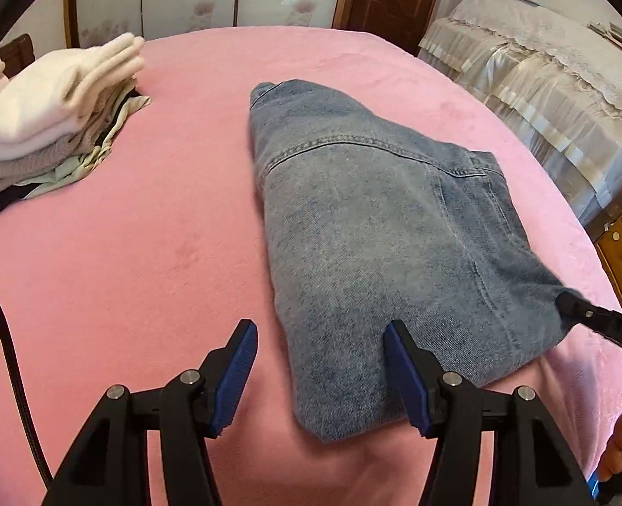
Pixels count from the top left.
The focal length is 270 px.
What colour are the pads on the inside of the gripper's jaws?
Dark blue

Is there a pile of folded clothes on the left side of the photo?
Yes, there is.

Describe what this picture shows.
A black gripper with padded jaws reaches over a soft, covered surface where a folded denim garment lies, with a stack of folded clothes off to the left and another gripper holding the garment at the right.

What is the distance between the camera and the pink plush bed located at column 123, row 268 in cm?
18.2 cm

